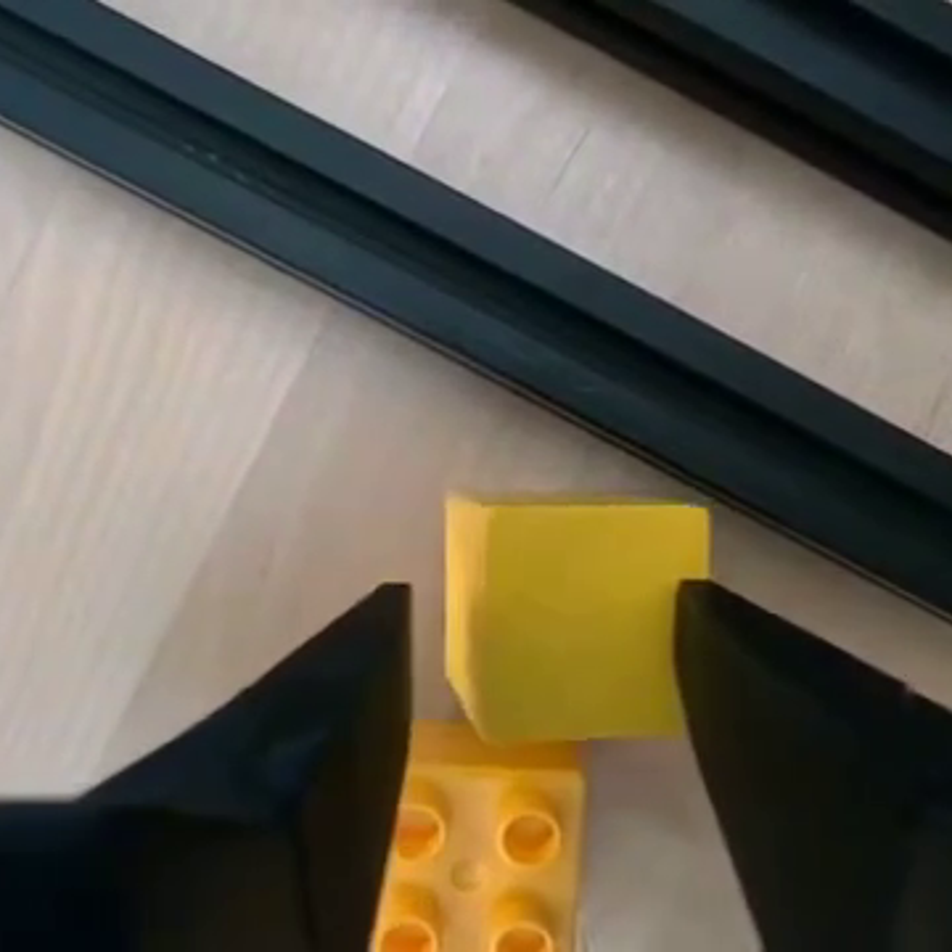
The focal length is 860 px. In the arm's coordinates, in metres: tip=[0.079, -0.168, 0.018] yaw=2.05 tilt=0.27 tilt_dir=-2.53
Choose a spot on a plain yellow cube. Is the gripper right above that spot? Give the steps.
Plain yellow cube: at (577, 622)
Spot straight below the gripper: (567, 623)
Offset right in the picture ≈ 0.000 m
Offset up in the picture ≈ 0.001 m
Picture right, in the arm's axes = (cos(yaw), sin(yaw)) = (cos(2.05), sin(2.05)) = (-0.461, 0.887)
Picture up, in the arm's axes = (-sin(yaw), cos(yaw)) = (-0.887, -0.461)
Move = offset right × picture right + offset up × picture up = 0.000 × (-0.461, 0.887) + 0.001 × (-0.887, -0.461) = (-0.001, 0.000) m
Target = tip + move = (0.079, -0.168) + (-0.001, 0.000) = (0.078, -0.168) m
Distance to move = √((-0.001)² + 0.000²) = 0.001 m
Lined up (within 0.02 m)? 0.001 < 0.02, so yes
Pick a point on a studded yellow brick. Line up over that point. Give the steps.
Studded yellow brick: at (479, 834)
Spot straight below the gripper: (567, 623)
Offset right in the picture ≈ -0.012 m
Offset up in the picture ≈ -0.033 m
Picture right, in the arm's axes = (cos(yaw), sin(yaw)) = (cos(2.05), sin(2.05)) = (-0.461, 0.887)
Picture up, in the arm's axes = (-sin(yaw), cos(yaw)) = (-0.887, -0.461)
Move = offset right × picture right + offset up × picture up = -0.012 × (-0.461, 0.887) + (-0.033) × (-0.887, -0.461) = (0.035, 0.005) m
Target = tip + move = (0.079, -0.168) + (0.035, 0.005) = (0.114, -0.163) m
Distance to move = √(0.035² + 0.005²) = 0.035 m
Lined up to begin with (within 0.02 m)? 0.035 ≥ 0.02, so no
